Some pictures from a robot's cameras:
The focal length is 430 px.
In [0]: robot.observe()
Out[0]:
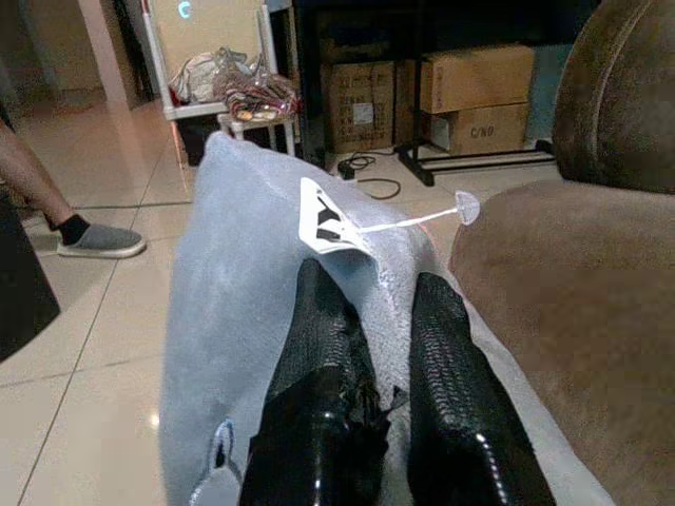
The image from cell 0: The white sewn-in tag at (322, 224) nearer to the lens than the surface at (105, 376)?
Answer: yes
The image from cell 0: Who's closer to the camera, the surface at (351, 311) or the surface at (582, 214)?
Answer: The surface at (351, 311) is in front.
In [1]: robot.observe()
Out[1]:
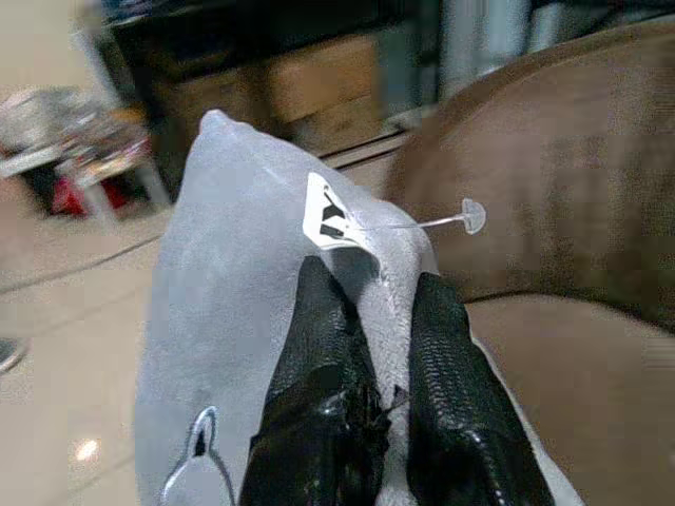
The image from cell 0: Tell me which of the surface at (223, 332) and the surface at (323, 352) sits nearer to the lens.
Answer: The nearer one is the surface at (323, 352).
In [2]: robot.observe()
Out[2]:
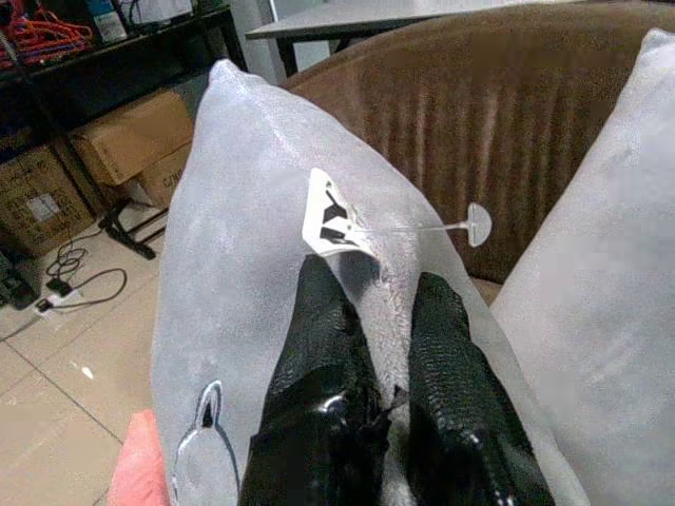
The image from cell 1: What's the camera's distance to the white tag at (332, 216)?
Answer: 8.6 cm from the camera.
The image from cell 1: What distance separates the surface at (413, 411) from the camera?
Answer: It's about 6.0 cm away.
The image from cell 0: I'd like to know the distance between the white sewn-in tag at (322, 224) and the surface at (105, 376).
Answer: I'd say 94.0 cm.
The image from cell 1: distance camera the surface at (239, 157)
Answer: I'd estimate 17.7 cm.
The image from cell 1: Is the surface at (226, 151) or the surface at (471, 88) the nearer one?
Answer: The surface at (226, 151) is nearer.
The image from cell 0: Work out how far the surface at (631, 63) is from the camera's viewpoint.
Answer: The surface at (631, 63) sits about 50.3 cm away.
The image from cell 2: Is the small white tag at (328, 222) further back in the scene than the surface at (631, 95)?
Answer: no
